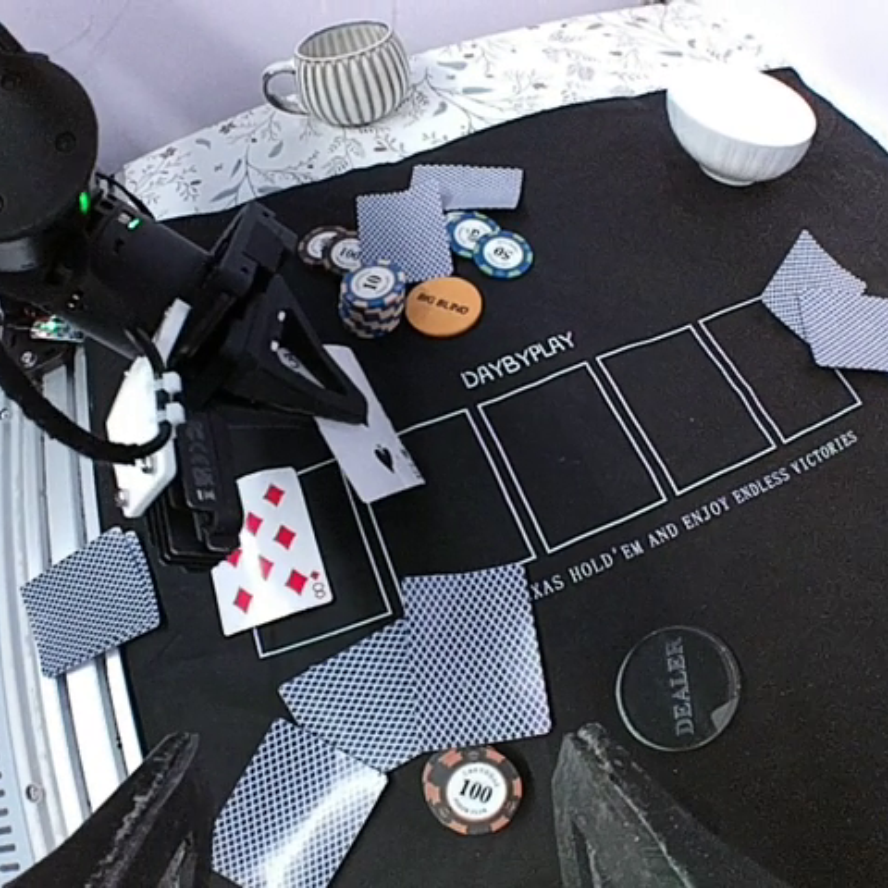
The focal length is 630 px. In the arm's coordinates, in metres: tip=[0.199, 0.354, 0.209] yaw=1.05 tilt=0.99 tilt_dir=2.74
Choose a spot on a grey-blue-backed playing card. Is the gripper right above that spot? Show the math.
Grey-blue-backed playing card: at (295, 813)
Where the gripper would land: (457, 772)
Gap right in the picture ≈ -0.077 m
Gap up in the picture ≈ -0.019 m
Picture right, in the arm's axes = (cos(yaw), sin(yaw)) = (cos(1.05), sin(1.05)) = (0.498, 0.867)
Picture up, in the arm's axes = (-sin(yaw), cos(yaw)) = (-0.867, 0.498)
Move = gap right · picture right + gap up · picture up = -0.077 · (0.498, 0.867) + (-0.019) · (-0.867, 0.498) = (-0.022, -0.076) m
Goal = tip + move = (0.199, 0.354) + (-0.022, -0.076) = (0.177, 0.278) m
Distance to move = √((-0.022)² + (-0.076)²) = 0.079 m
Lined up (within 0.02 m)? 0.079 ≥ 0.02, so no
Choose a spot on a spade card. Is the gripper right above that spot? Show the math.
Spade card: at (369, 452)
Where the gripper would land: (457, 772)
Gap right in the picture ≈ -0.031 m
Gap up in the picture ≈ 0.151 m
Picture right, in the arm's axes = (cos(yaw), sin(yaw)) = (cos(1.05), sin(1.05)) = (0.498, 0.867)
Picture up, in the arm's axes = (-sin(yaw), cos(yaw)) = (-0.867, 0.498)
Move = gap right · picture right + gap up · picture up = -0.031 · (0.498, 0.867) + 0.151 · (-0.867, 0.498) = (-0.146, 0.048) m
Goal = tip + move = (0.199, 0.354) + (-0.146, 0.048) = (0.053, 0.402) m
Distance to move = √((-0.146)² + 0.048²) = 0.154 m
Lined up (within 0.02 m)? 0.154 ≥ 0.02, so no
